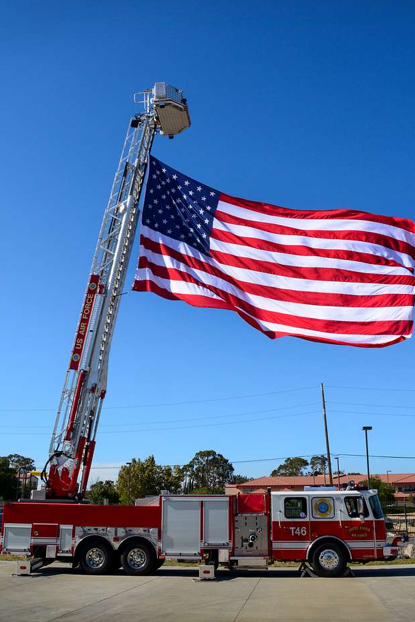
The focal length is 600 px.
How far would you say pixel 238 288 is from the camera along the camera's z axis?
47.4 ft

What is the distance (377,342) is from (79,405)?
774 centimetres

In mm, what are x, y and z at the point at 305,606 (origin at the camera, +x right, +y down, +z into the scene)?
(1754, 5321, 10764)

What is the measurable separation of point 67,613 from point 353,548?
8127 millimetres

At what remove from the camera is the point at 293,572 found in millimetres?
16632

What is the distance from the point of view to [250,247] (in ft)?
48.6

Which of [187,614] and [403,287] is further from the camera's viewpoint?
[403,287]

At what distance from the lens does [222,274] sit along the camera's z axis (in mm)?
14608

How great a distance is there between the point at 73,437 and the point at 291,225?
7799 mm

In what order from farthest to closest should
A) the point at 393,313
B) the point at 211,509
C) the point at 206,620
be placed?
1. the point at 211,509
2. the point at 393,313
3. the point at 206,620

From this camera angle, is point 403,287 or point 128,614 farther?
point 403,287

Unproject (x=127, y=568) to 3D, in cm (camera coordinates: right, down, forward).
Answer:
(-210, 673, 1572)

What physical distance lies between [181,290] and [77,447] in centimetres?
513

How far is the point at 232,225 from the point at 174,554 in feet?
28.2

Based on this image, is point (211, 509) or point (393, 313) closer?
point (393, 313)

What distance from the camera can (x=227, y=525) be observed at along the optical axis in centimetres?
1564

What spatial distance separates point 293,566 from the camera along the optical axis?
60.5 feet

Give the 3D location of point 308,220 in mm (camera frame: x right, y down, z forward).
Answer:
(2473, -2230, 14758)

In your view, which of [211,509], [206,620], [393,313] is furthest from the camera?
[211,509]

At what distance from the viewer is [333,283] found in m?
14.1

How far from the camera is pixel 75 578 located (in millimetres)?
15054

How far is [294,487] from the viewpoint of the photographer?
73.5m

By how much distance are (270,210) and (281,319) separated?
9.73 feet
